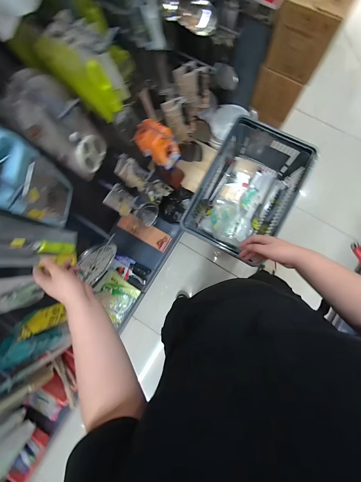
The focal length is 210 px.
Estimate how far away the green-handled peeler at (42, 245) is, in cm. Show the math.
Opposite edges: (9, 244), (75, 250)
Actual size ≈ 15.6 cm
Size in pixels = √((75 − 9)² + (250 − 244)²) = 66 px
Depth = focal length × actual size / size in pixels = 210 × 15.6 / 66 = 49.6 cm
